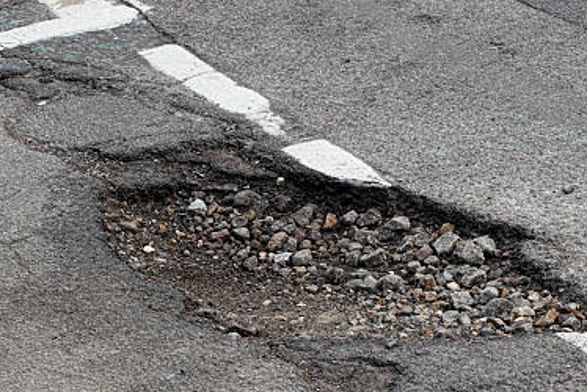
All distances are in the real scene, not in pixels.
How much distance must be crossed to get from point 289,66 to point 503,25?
55.8 inches

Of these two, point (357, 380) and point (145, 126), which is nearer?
point (357, 380)

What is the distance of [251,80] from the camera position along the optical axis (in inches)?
266

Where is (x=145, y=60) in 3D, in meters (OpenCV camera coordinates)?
(-0.86, -0.79, 7.04)

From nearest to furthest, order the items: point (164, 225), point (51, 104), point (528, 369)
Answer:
point (528, 369), point (164, 225), point (51, 104)

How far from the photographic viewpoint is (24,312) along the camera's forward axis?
190 inches

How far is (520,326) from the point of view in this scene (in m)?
4.60

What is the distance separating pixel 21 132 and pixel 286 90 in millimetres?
1430

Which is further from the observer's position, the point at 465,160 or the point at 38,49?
the point at 38,49

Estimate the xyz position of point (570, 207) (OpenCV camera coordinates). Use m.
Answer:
(1.24, 0.05, 5.34)

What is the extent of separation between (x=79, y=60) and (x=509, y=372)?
371cm

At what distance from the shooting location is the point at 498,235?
520 centimetres

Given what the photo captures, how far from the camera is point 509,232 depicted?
5.19 meters

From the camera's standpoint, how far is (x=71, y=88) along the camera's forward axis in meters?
6.75

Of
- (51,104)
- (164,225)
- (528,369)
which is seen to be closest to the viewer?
(528,369)

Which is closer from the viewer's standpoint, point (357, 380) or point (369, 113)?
point (357, 380)

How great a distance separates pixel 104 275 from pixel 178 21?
287 cm

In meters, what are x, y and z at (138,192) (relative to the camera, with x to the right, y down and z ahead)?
(-0.73, -0.02, 5.72)

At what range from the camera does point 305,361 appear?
4.47 m

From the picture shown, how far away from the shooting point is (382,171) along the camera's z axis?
5.73m

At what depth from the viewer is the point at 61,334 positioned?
468 centimetres

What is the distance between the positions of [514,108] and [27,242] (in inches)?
104

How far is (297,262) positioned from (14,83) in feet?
8.00
